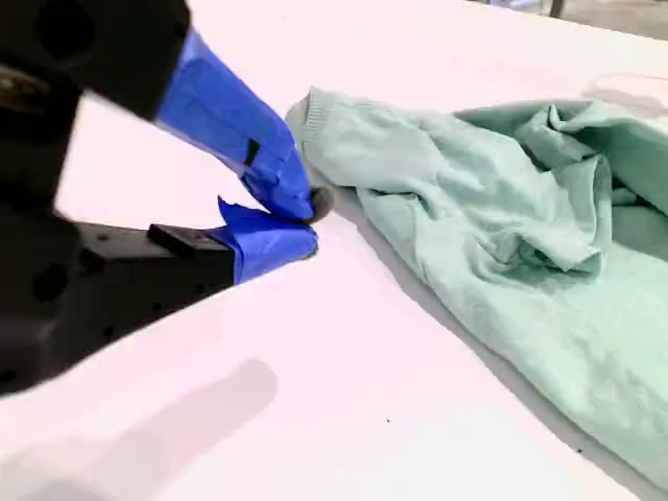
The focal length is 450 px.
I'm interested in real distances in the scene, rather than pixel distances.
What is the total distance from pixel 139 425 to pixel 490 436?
0.325 feet

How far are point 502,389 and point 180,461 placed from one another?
95 mm

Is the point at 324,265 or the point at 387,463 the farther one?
the point at 324,265

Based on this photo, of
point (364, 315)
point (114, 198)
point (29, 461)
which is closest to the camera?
point (29, 461)

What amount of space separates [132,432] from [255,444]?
0.035 metres

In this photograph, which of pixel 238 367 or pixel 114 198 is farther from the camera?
pixel 114 198

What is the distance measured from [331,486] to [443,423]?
3.7 cm

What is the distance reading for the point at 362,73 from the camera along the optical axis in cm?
40.6

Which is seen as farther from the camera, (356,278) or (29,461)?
(356,278)

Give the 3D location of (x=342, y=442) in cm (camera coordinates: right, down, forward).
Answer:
(-0.4, 6.2, 12.7)

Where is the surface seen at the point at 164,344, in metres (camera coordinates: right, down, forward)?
(-0.065, 0.038, 0.153)

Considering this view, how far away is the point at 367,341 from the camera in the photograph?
0.512 feet

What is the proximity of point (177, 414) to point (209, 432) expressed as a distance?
1.2cm

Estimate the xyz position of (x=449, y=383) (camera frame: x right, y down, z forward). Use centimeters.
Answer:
(2.9, 5.0, 14.3)

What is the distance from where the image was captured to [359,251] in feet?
0.647

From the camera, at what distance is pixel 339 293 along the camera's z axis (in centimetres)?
17.5

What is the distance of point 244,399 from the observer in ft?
0.447

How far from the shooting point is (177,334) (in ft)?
0.516

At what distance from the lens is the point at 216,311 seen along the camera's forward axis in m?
0.167

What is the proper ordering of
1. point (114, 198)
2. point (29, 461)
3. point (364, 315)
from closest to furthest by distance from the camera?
point (29, 461), point (364, 315), point (114, 198)

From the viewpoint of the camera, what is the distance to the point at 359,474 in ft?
0.393

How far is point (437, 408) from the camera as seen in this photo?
0.136m

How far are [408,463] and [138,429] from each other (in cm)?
7.6
